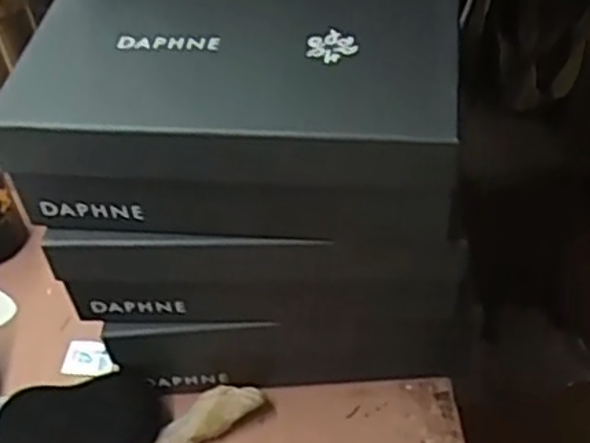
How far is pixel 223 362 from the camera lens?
0.684 meters

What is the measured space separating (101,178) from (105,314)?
14.5 cm

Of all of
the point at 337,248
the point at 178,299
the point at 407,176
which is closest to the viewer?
the point at 407,176

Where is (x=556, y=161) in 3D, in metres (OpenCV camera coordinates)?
(0.376, -0.086, 1.183)

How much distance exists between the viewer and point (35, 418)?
668 mm

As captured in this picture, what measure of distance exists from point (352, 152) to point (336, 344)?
226 mm

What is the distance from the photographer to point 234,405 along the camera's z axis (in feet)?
2.194

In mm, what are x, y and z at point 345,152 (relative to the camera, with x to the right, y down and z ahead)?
(30, -41, 494)

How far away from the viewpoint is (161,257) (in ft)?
1.924

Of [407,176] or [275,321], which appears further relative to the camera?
[275,321]

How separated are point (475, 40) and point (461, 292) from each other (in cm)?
49.0

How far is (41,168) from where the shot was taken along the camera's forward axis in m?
0.542

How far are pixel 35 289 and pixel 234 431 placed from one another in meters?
0.258

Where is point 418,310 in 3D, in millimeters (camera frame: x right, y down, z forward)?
(92, 66, 609)

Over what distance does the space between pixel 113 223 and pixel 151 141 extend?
9.0cm

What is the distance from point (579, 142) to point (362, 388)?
0.614 m

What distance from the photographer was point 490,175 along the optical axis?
1213 millimetres

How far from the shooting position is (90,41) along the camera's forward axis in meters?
0.571

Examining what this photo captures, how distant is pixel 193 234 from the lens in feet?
1.877

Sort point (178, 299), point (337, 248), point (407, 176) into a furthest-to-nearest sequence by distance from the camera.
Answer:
point (178, 299) → point (337, 248) → point (407, 176)

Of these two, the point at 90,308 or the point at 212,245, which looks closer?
the point at 212,245

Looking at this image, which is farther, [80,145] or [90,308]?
[90,308]

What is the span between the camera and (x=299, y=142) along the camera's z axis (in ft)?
1.620
